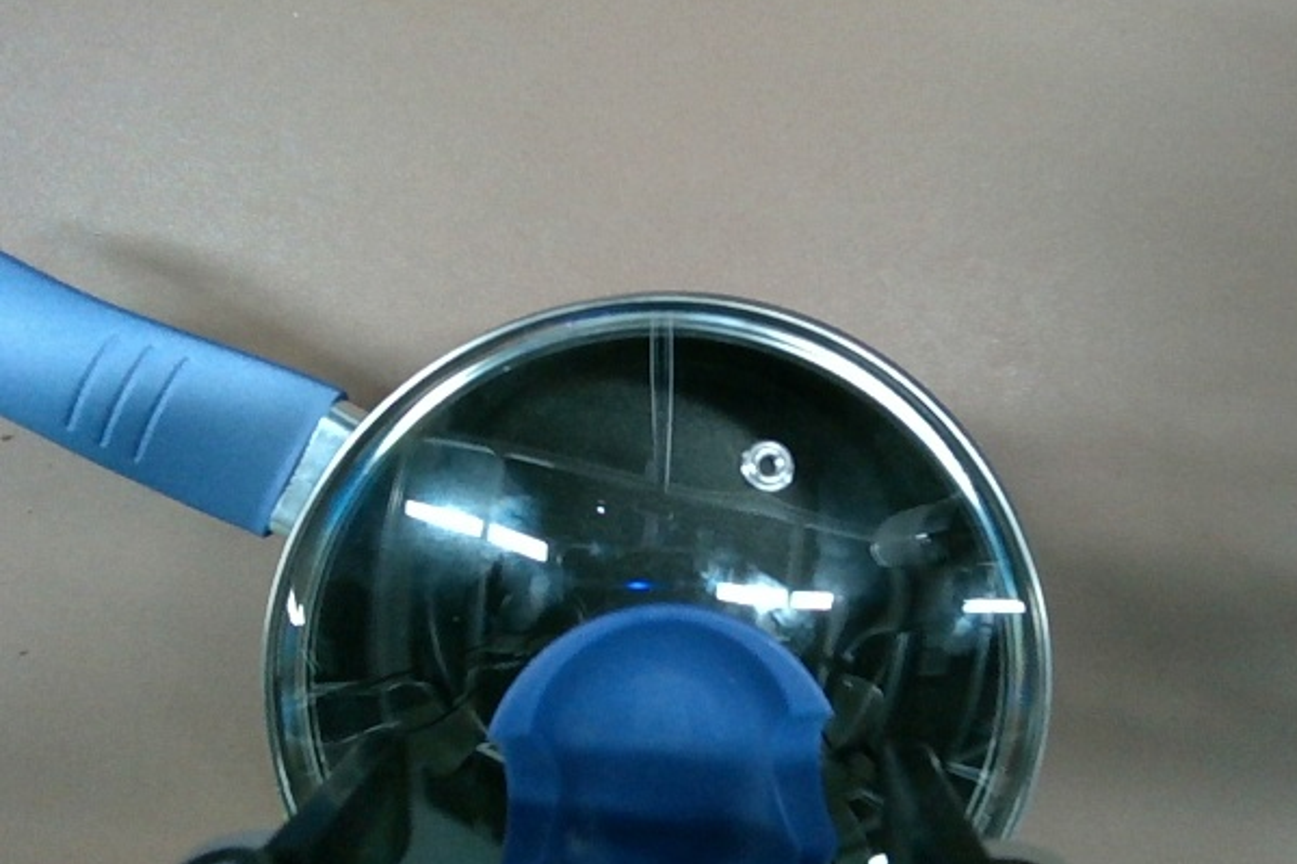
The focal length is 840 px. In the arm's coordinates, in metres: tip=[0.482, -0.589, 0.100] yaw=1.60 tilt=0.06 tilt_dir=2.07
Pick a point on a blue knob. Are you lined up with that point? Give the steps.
Blue knob: at (661, 787)
Going straight down, the gripper lands at: (646, 792)
Error right in the image ≈ 0.003 m
Error up in the image ≈ 0.014 m
Image right, in the arm's axes = (cos(yaw), sin(yaw)) = (cos(1.60), sin(1.60)) = (-0.029, 1.000)
Image up, in the arm's axes = (-sin(yaw), cos(yaw)) = (-1.000, -0.029)
Move = error right × image right + error up × image up = 0.003 × (-0.029, 1.000) + 0.014 × (-1.000, -0.029) = (-0.014, 0.003) m
Target = tip + move = (0.482, -0.589) + (-0.014, 0.003) = (0.468, -0.586) m
Length of the move = √((-0.014)² + 0.003²) = 0.014 m
Lined up (within 0.02 m)? 0.014 < 0.02, so yes
